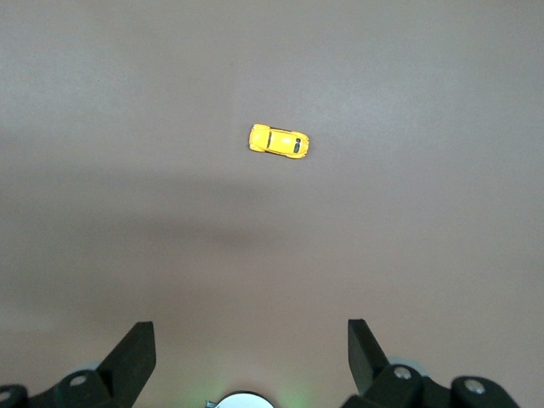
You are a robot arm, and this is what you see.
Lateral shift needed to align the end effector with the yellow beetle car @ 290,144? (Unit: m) Right 0.042 m.
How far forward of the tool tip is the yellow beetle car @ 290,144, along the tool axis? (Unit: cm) ~40.9 cm.
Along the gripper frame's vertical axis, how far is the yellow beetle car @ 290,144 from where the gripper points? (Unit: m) Up 0.117 m.
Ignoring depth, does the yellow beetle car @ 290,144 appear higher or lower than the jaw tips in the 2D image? Higher.
